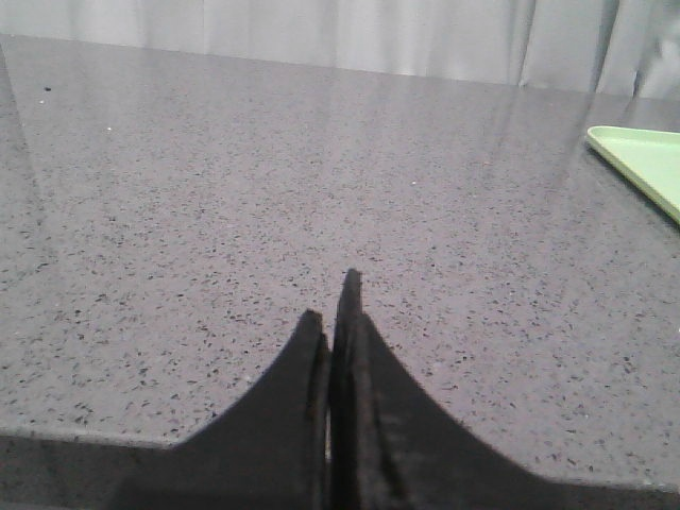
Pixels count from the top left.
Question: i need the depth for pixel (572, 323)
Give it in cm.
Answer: 25.2

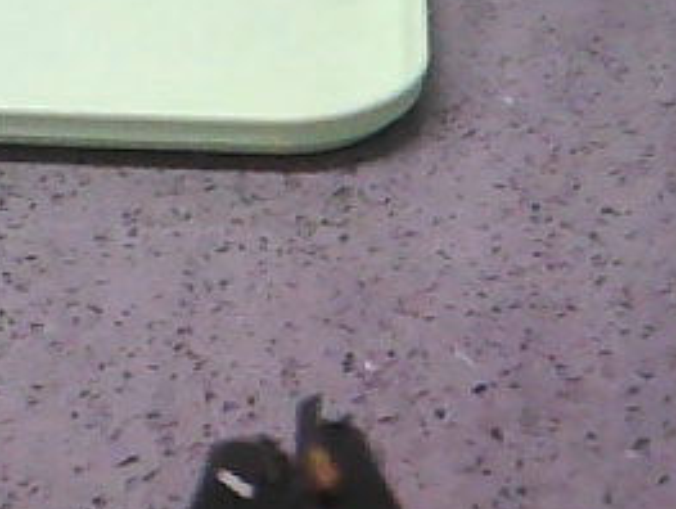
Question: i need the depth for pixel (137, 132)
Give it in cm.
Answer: 28.0

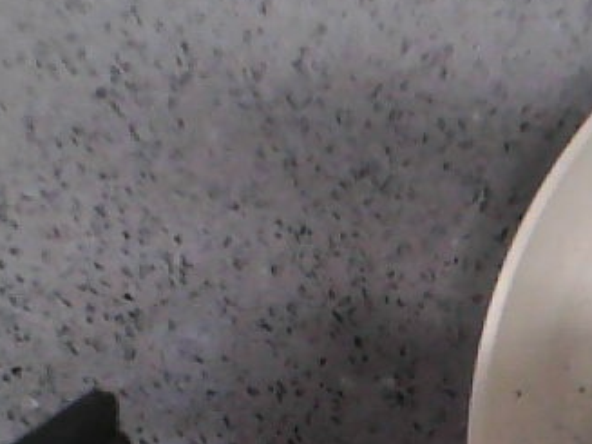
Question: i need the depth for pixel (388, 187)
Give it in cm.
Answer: 21.1

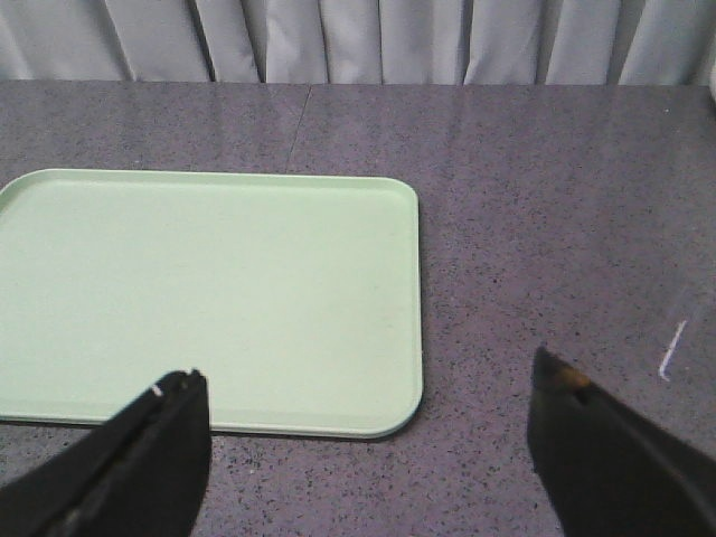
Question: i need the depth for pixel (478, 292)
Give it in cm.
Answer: 41.3

